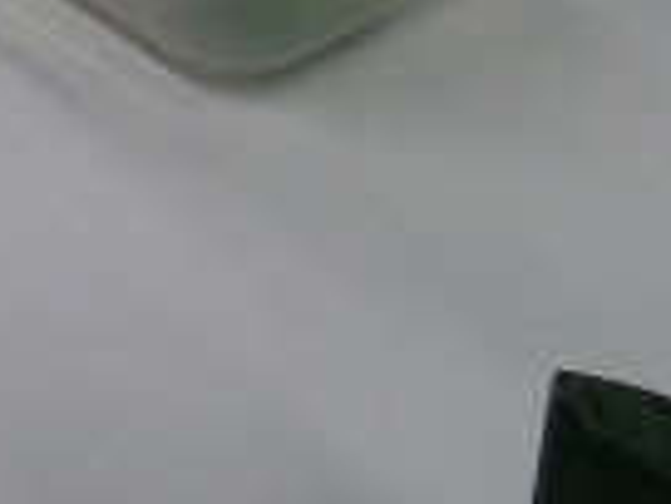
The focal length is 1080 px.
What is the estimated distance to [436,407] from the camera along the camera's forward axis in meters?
0.194

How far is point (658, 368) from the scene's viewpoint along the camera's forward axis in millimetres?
214

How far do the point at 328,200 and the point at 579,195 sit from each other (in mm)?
55

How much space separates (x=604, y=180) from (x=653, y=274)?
29mm

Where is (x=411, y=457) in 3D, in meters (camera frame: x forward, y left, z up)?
(0.185, -0.012, -0.034)

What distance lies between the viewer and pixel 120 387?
0.181 meters

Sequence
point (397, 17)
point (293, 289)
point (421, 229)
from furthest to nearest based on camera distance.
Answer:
point (397, 17), point (421, 229), point (293, 289)

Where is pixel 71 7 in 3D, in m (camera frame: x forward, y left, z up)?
(0.263, 0.065, 0.061)

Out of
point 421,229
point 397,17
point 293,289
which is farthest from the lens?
point 397,17

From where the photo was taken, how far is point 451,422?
192 millimetres

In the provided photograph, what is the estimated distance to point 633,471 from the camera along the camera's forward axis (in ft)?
0.297

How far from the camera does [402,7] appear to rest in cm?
29.2

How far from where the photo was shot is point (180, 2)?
0.238 metres

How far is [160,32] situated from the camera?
0.246 metres

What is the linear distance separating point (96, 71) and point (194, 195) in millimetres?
47

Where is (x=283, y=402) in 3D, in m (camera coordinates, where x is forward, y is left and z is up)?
(0.187, 0.009, -0.026)

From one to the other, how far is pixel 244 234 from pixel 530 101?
3.48 inches

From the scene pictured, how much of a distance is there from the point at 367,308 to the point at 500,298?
27 millimetres

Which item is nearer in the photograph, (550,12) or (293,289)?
(293,289)

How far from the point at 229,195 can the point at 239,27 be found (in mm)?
39

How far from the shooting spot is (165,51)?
0.257m
